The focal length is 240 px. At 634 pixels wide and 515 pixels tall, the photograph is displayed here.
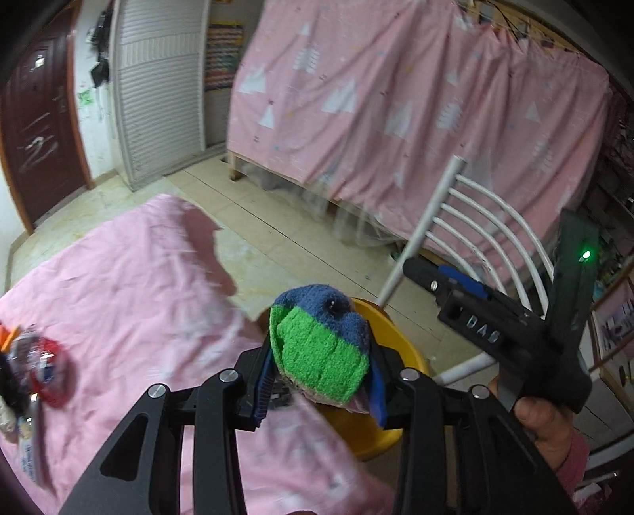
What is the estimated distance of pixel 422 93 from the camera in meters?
0.810

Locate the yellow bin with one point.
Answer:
[400,344]

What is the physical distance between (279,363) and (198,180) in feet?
6.424

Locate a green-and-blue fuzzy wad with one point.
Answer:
(321, 349)

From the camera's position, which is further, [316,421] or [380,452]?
[380,452]

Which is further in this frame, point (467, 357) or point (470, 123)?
point (467, 357)

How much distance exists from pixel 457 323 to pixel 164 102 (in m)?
2.097

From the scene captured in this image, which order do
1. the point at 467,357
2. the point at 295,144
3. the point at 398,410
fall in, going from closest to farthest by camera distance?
1. the point at 398,410
2. the point at 467,357
3. the point at 295,144

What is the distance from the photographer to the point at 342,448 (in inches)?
5.64

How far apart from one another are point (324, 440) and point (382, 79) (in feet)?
4.130

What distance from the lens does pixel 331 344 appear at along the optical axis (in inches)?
3.43

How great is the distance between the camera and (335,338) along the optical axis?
8.8cm

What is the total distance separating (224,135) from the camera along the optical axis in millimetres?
1956

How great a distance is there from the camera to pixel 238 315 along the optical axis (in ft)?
0.692

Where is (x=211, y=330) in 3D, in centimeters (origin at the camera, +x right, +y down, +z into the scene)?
(-8.7, 4.9, 18.0)

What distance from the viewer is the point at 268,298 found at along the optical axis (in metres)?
1.093

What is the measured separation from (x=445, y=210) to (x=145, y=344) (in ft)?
1.685

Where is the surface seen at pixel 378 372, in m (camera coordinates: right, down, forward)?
(0.021, 0.036, 0.079)

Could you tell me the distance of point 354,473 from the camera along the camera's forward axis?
0.126m
